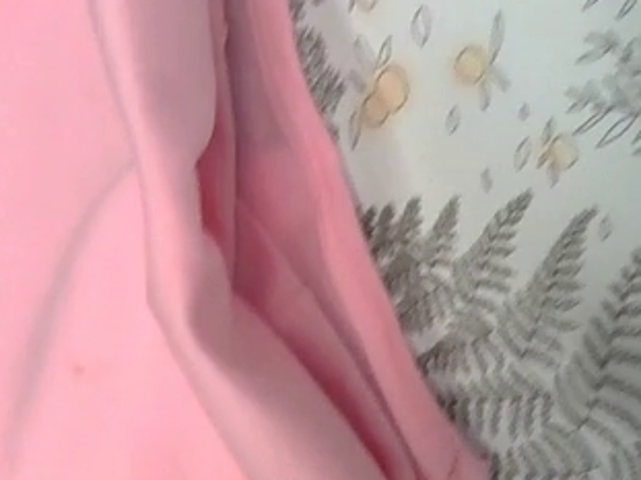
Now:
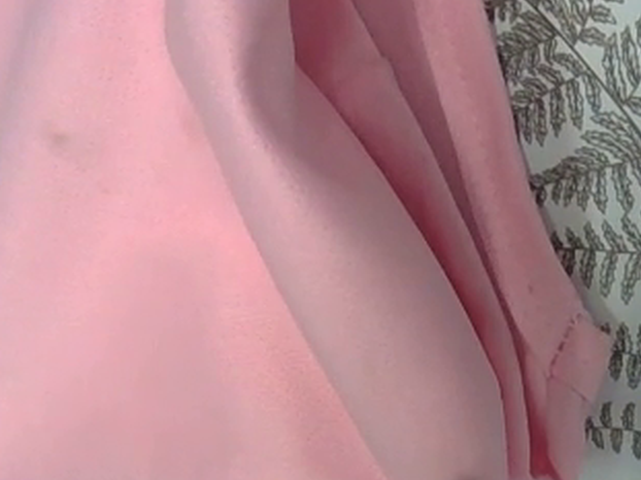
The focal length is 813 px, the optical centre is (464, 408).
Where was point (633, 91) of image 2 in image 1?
[474, 294]
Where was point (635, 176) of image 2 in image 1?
[486, 348]
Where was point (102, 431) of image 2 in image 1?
out of view
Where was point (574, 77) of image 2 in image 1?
[435, 288]
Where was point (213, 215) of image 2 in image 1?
[195, 407]
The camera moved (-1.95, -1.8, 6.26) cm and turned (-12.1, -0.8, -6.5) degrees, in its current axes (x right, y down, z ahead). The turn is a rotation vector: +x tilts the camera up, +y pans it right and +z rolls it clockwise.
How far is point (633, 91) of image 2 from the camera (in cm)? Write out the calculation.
Same point in image 1: (474, 294)
Lens distortion: small
Corrected for the turn = (474, 294) rotated by (12.1, 0.8, 6.5) degrees = (510, 114)
Parallax in x = 510 − 633 = -123 px
Pixels from centre = 510 − 464 = 46 px
Depth = (focal length × move right − pixels from centre × move ahead) / parallax = (813 × (-1.95) − 46 × 6.26) / (-123) = (-1585.35 − 287.96) / (-123) = -1873.31 / (-123) = 15.2 cm
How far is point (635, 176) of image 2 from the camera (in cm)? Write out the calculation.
Same point in image 1: (486, 348)
Lens distortion: small
Corrected for the turn = (486, 348) rotated by (12.1, 0.8, 6.5) degrees = (515, 174)
Parallax in x = 515 − 635 = -120 px
Pixels from centre = 515 − 464 = 51 px
Depth = (focal length × move right − pixels from centre × move ahead) / parallax = (813 × (-1.95) − 51 × 6.26) / (-120) = (-1585.35 − 319.26) / (-120) = -1904.61 / (-120) = 15.9 cm
